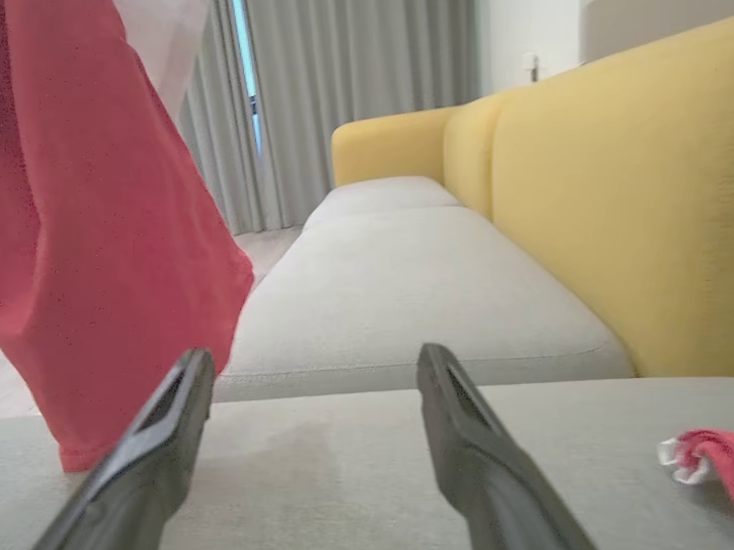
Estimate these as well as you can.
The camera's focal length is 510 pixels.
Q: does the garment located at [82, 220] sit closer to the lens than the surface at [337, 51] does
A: yep
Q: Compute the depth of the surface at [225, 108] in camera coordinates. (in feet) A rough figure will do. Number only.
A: 12
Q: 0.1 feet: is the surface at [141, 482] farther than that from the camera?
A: yep
